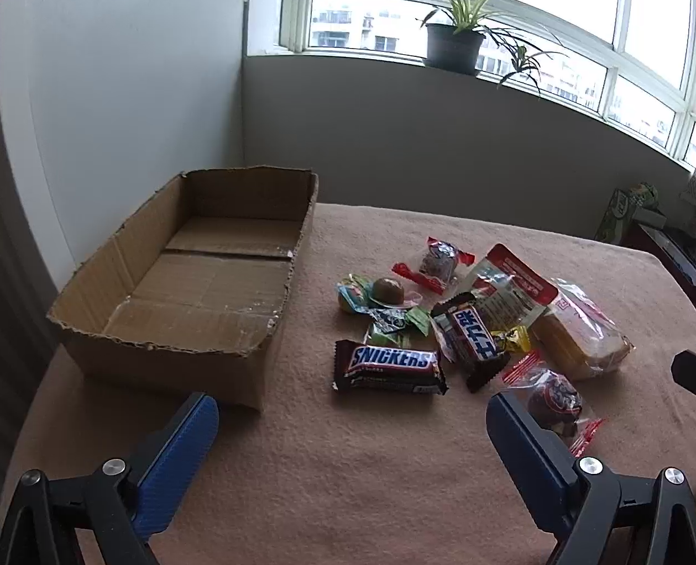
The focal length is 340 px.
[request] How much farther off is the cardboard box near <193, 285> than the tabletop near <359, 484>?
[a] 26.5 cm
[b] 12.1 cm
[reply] [b] 12.1 cm
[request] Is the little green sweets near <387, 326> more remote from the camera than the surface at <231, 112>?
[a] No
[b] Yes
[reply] [a] No
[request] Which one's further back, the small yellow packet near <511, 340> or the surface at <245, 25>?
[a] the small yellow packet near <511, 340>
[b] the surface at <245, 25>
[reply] [b] the surface at <245, 25>
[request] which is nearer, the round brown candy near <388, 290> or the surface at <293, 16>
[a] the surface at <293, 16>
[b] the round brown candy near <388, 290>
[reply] [b] the round brown candy near <388, 290>
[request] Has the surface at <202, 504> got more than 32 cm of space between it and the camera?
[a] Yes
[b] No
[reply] [b] No
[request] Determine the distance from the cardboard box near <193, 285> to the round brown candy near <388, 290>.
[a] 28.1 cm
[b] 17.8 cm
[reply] [b] 17.8 cm
